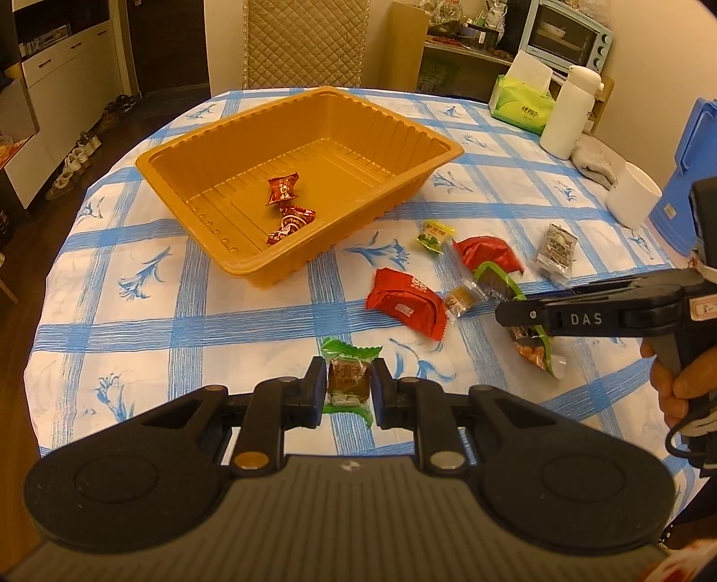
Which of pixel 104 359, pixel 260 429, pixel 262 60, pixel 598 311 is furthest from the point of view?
pixel 262 60

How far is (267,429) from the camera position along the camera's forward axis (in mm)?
72

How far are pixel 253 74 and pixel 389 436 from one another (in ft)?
3.87

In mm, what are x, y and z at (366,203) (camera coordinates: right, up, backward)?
(12, 59, -242)

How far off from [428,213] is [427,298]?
13.5cm

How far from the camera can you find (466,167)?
42.1 cm

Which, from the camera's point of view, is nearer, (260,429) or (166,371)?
(260,429)

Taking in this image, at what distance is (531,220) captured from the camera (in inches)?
14.36

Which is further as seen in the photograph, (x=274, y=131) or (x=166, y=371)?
(x=274, y=131)

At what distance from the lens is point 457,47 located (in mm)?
836

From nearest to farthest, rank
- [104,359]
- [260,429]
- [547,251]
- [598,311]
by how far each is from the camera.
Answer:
[260,429] < [598,311] < [104,359] < [547,251]

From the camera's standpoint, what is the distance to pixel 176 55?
2.07 m

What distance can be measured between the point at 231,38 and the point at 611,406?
1506 mm

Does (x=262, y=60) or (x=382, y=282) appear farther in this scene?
(x=262, y=60)

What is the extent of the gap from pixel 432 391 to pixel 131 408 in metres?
0.21

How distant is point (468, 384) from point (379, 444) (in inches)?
3.16

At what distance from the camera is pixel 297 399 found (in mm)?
95

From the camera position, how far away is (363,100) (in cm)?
37.2

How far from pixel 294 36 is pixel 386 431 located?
3.877ft

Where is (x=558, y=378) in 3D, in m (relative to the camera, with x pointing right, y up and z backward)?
(0.173, -0.079, -0.232)

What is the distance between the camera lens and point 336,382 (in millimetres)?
141

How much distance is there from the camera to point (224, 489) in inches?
1.99

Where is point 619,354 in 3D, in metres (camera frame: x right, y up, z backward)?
(0.276, -0.073, -0.254)
